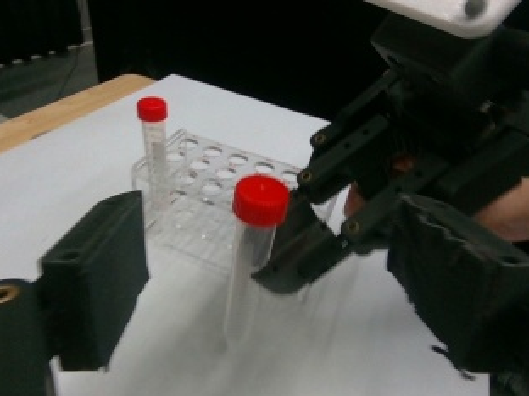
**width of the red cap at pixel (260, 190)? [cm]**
2.0 centimetres

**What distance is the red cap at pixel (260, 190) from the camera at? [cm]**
14.1 centimetres

